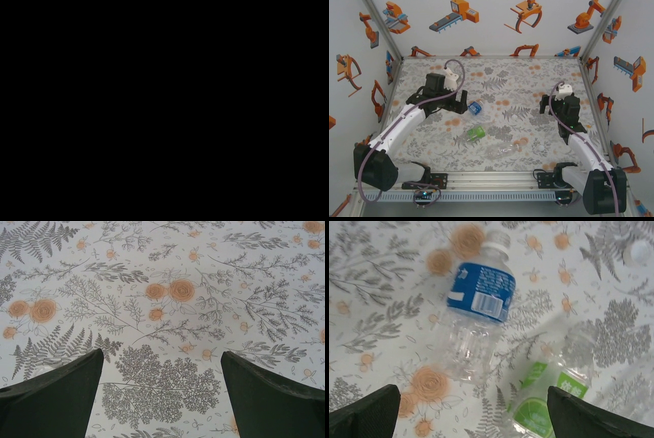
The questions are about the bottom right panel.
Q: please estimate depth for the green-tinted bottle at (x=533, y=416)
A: 258mm
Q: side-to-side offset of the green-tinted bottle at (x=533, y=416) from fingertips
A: 66mm right
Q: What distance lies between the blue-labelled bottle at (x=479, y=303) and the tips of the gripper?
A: 109mm
